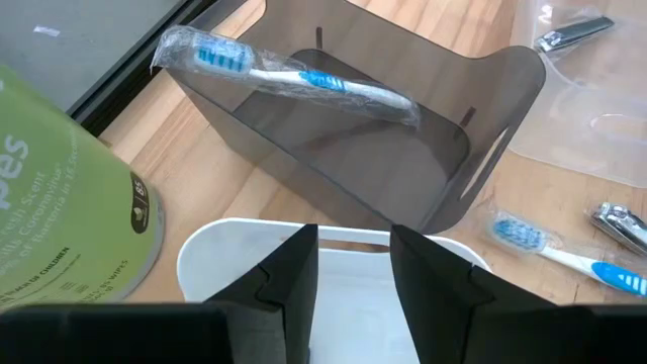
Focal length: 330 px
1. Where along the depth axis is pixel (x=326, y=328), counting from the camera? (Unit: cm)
About 19.2 cm.
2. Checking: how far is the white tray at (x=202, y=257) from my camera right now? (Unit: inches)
About 5.6 in.
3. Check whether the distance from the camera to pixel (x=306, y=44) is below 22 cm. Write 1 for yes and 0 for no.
0
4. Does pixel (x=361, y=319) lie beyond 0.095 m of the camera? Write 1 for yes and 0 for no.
1
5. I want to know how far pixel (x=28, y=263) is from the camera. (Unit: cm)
About 13.9 cm.
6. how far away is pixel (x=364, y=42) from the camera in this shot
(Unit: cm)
About 25.3 cm.
